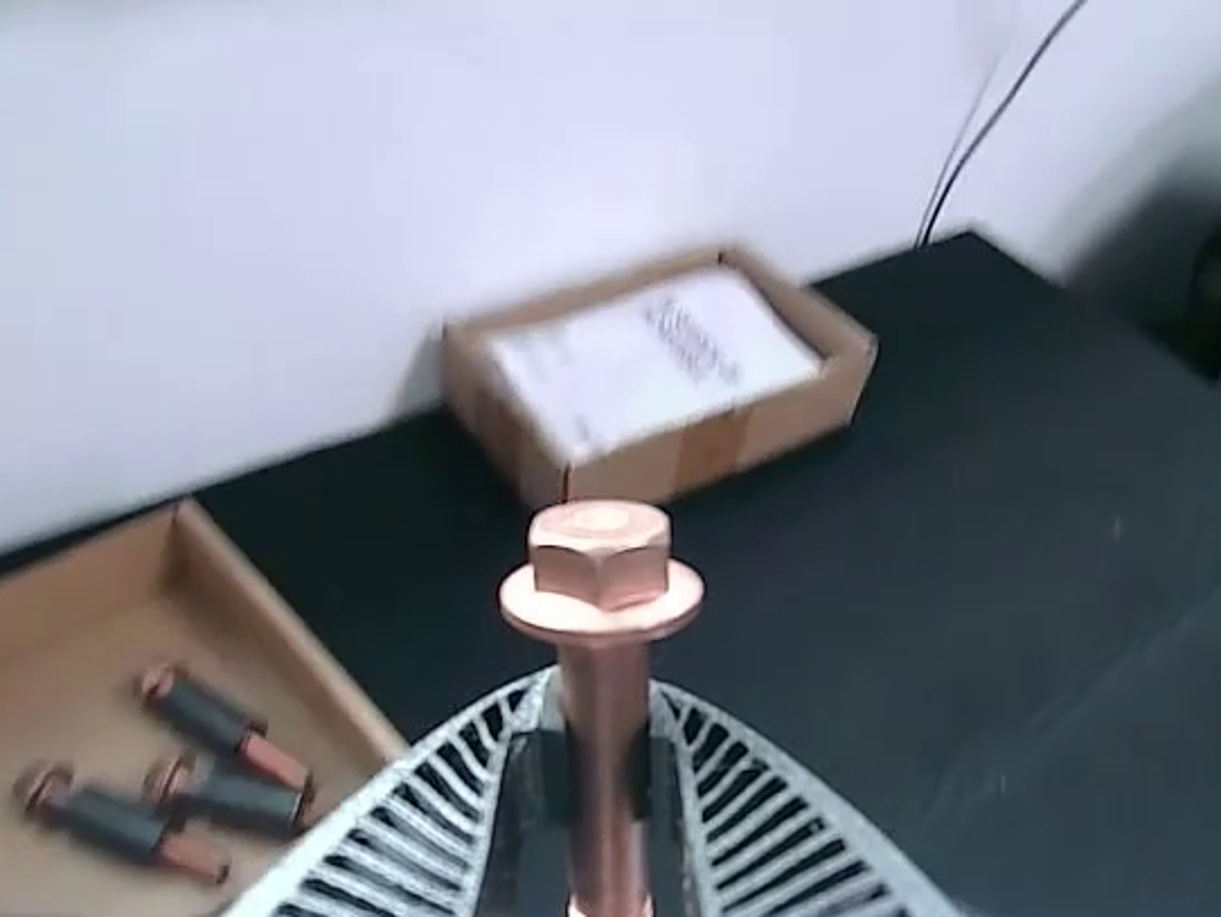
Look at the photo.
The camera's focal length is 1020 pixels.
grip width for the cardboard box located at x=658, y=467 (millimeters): 111
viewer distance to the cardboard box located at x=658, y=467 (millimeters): 452
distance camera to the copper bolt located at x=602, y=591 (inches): 4.3
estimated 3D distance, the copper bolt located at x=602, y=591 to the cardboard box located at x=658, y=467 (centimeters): 34.4
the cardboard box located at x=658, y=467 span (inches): 7.1
